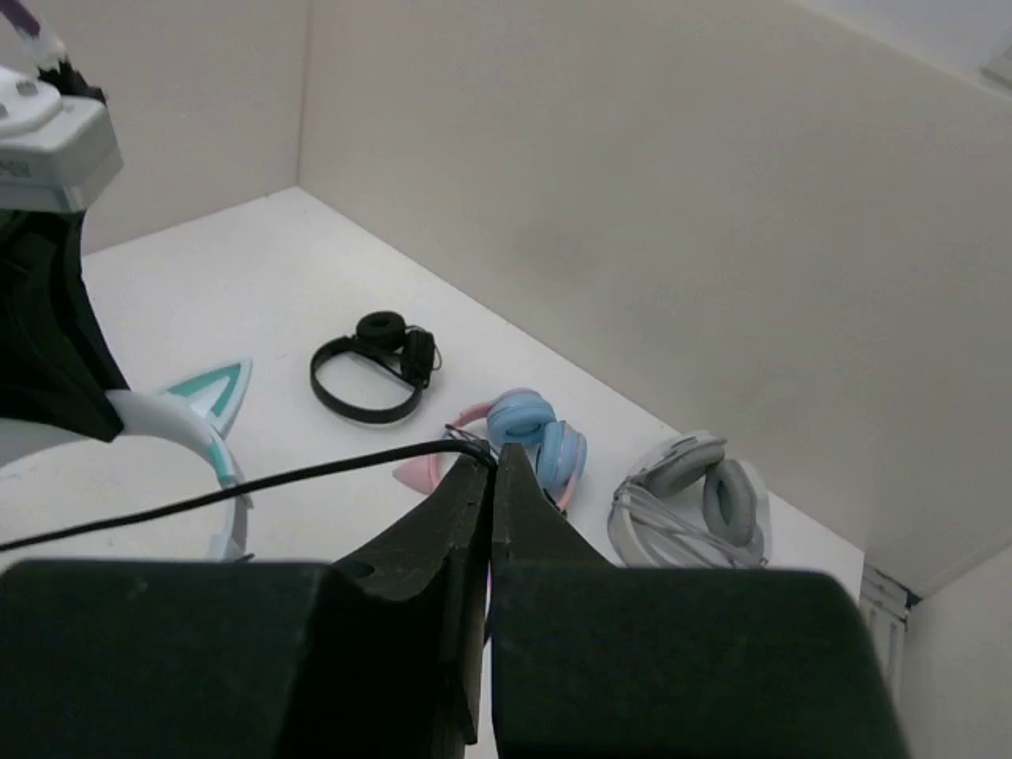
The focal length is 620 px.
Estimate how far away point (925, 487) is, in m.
0.787
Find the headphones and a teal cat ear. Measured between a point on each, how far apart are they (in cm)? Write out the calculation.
Headphones: at (729, 533), depth ~ 77.3 cm
Teal cat ear: at (212, 394), depth ~ 31.2 cm
Offset across the image ~ 45.8 cm
Depth offset = 77.3 - 31.2 = 46.1 cm
Distance = sqrt(offset across the image**2 + depth offset**2) = sqrt(45.8**2 + 46.1**2) = 65.0 cm
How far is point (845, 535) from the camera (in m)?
0.880
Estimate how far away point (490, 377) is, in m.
0.901
